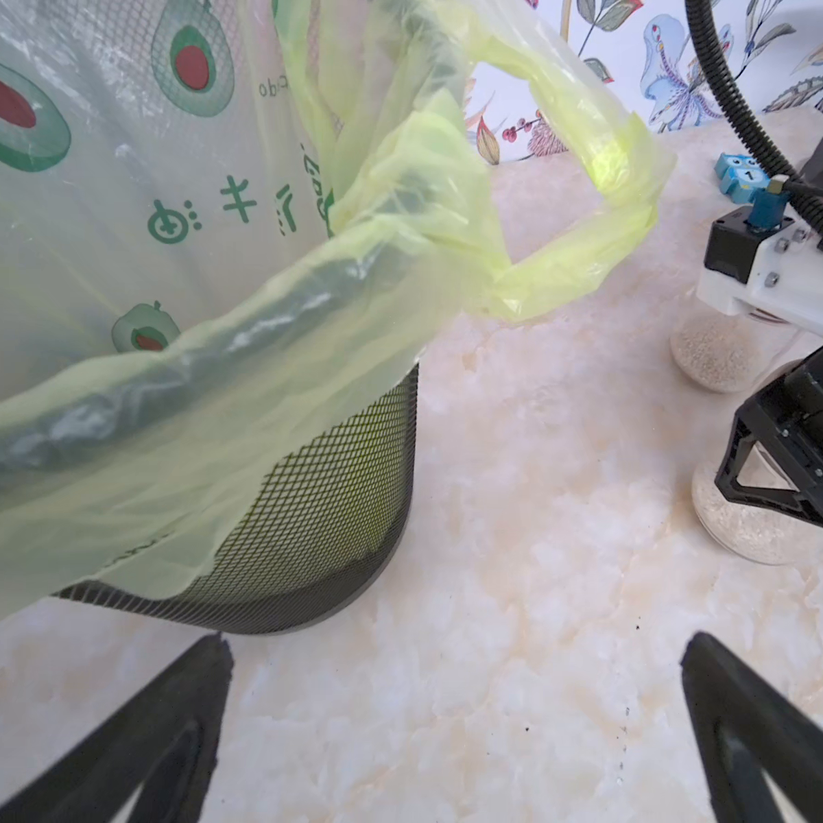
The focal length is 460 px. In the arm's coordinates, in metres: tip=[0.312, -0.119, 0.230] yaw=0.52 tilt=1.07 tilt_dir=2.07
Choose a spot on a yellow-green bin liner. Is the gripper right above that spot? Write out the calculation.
Yellow-green bin liner: at (20, 234)
Where the gripper would land: (446, 712)
Gap right in the image ≈ -0.196 m
Gap up in the image ≈ 0.163 m
Image right, in the arm's axes = (cos(yaw), sin(yaw)) = (cos(0.52), sin(0.52)) = (0.868, 0.497)
Image up, in the arm's axes = (-sin(yaw), cos(yaw)) = (-0.497, 0.868)
Move = gap right × image right + gap up × image up = -0.196 × (0.868, 0.497) + 0.163 × (-0.497, 0.868) = (-0.251, 0.044) m
New position = tip + move = (0.312, -0.119) + (-0.251, 0.044) = (0.061, -0.075) m
Length of the move = √((-0.251)² + 0.044²) = 0.255 m
Lined up (within 0.02 m)? 0.255 ≥ 0.02, so no
